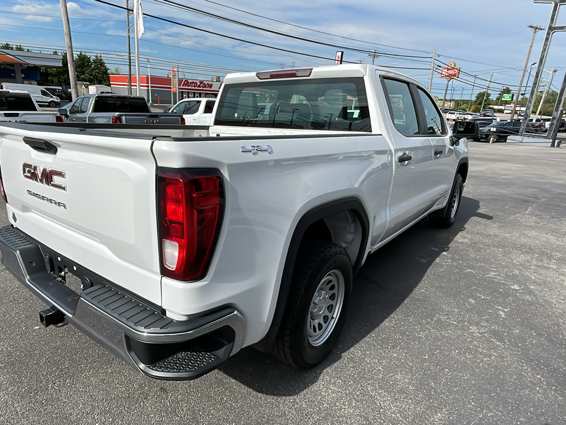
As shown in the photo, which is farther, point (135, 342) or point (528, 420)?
point (528, 420)

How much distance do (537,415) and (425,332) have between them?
2.78 ft

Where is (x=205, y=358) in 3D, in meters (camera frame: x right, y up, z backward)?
(-0.35, -0.66, -1.69)

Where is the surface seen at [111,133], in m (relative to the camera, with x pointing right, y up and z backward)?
(-0.83, 0.38, -1.77)

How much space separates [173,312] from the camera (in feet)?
5.26

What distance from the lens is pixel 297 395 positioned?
2.28 meters

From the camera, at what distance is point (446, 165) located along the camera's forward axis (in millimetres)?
4588

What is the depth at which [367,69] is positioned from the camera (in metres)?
3.06

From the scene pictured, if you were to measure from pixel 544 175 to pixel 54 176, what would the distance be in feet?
43.2

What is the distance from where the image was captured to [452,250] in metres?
4.87

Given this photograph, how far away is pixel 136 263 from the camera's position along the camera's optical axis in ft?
5.55

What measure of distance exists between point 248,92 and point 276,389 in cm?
271

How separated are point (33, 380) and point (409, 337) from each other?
256 centimetres

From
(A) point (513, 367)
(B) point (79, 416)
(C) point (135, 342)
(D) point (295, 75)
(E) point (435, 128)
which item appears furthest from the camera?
(E) point (435, 128)

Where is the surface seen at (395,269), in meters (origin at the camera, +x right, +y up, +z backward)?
(1.17, -0.60, -4.11)

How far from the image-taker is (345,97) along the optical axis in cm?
316

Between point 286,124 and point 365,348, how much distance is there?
1.99 metres

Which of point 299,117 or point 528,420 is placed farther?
point 299,117

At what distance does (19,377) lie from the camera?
2.18 m

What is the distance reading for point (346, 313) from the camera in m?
2.72

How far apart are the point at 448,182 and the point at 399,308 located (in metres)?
2.21

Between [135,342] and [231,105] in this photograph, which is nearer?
[135,342]

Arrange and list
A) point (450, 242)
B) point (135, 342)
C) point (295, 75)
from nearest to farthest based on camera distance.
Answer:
point (135, 342) < point (295, 75) < point (450, 242)
